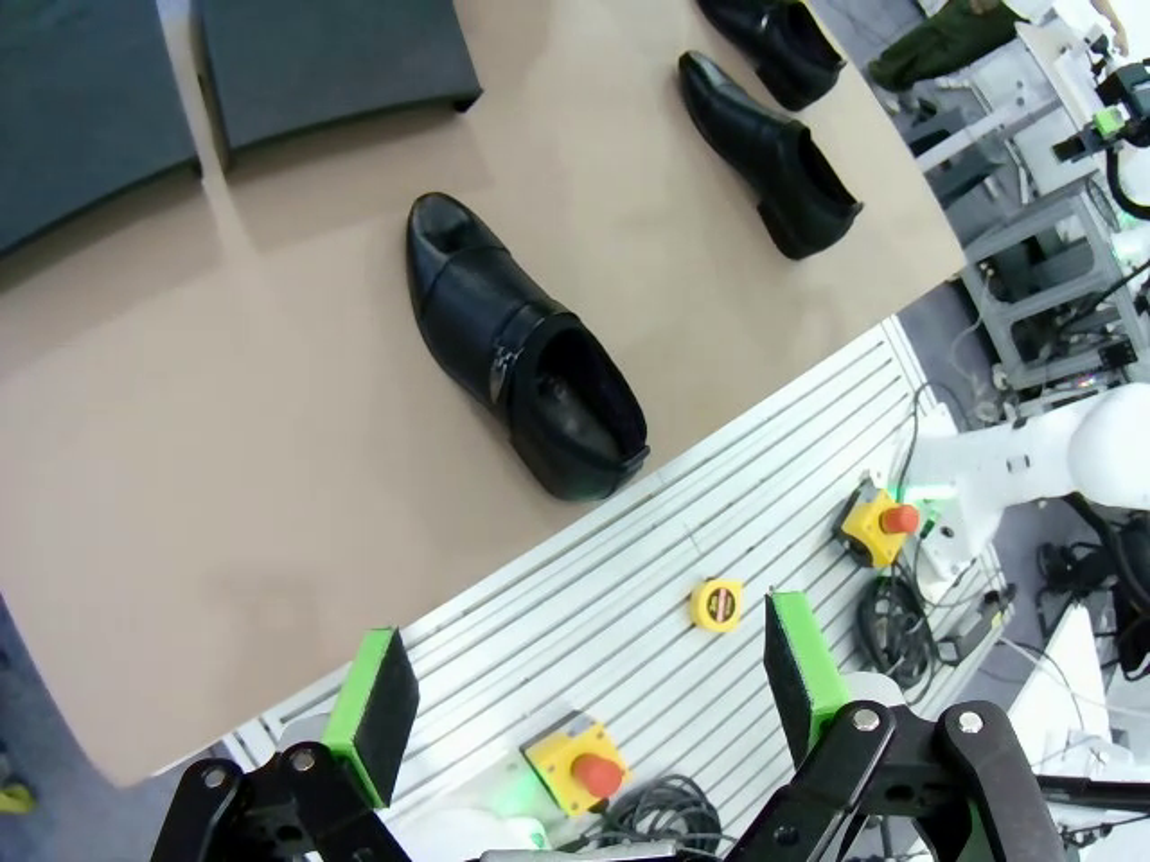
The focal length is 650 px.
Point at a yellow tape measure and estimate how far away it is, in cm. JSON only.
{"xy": [716, 606], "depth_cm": 69.7}
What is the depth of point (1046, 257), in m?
2.20
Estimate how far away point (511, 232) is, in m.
0.55
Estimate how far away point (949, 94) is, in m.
2.64
